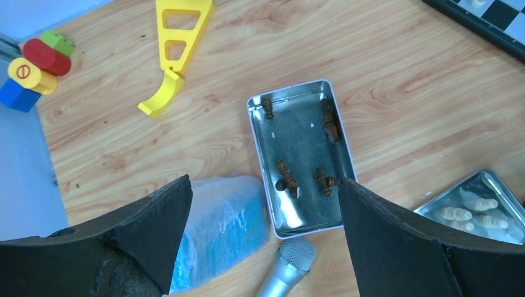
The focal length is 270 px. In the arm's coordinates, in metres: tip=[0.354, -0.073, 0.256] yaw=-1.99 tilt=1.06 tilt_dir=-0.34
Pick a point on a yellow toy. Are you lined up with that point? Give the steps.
Yellow toy: at (153, 105)
Where the gripper would land if lowered straight down: (288, 190)
Gap right in the picture: about -0.205 m
Gap up in the picture: about 0.129 m
Picture right, in the arm's axes = (cos(yaw), sin(yaw)) = (cos(-1.99), sin(-1.99)) = (-0.407, -0.913)
Picture up, in the arm's axes = (-sin(yaw), cos(yaw)) = (0.913, -0.407)
Move = gap right * picture right + gap up * picture up = -0.205 * (-0.407, -0.913) + 0.129 * (0.913, -0.407) = (0.201, 0.135) m
Goal = tip + move = (0.354, -0.073) + (0.201, 0.135) = (0.555, 0.062) m
Length of the move = sqrt(0.201^2 + 0.135^2) = 0.242 m
Lined up (within 0.02 m)? 0.242 >= 0.02, so no
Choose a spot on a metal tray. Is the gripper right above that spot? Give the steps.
Metal tray: at (290, 136)
Where the gripper would land if lowered straight down: (288, 190)
Gap right in the picture: about 0.003 m
Gap up in the picture: about 0.080 m
Picture right, in the arm's axes = (cos(yaw), sin(yaw)) = (cos(-1.99), sin(-1.99)) = (-0.407, -0.913)
Picture up, in the arm's axes = (-sin(yaw), cos(yaw)) = (0.913, -0.407)
Move = gap right * picture right + gap up * picture up = 0.003 * (-0.407, -0.913) + 0.080 * (0.913, -0.407) = (0.072, -0.035) m
Goal = tip + move = (0.354, -0.073) + (0.072, -0.035) = (0.426, -0.108) m
Length of the move = sqrt(0.072^2 + (-0.035)^2) = 0.080 m
Lined up (within 0.02 m)? 0.080 >= 0.02, so no
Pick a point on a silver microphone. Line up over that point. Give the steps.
Silver microphone: at (296, 253)
Where the gripper would land if lowered straight down: (288, 190)
Gap right in the picture: about 0.010 m
Gap up in the picture: about -0.077 m
Picture right, in the arm's axes = (cos(yaw), sin(yaw)) = (cos(-1.99), sin(-1.99)) = (-0.407, -0.913)
Picture up, in the arm's axes = (-sin(yaw), cos(yaw)) = (0.913, -0.407)
Move = gap right * picture right + gap up * picture up = 0.010 * (-0.407, -0.913) + (-0.077) * (0.913, -0.407) = (-0.074, 0.022) m
Goal = tip + move = (0.354, -0.073) + (-0.074, 0.022) = (0.280, -0.051) m
Length of the move = sqrt((-0.074)^2 + 0.022^2) = 0.077 m
Lined up already (within 0.02 m)? 0.077 >= 0.02, so no
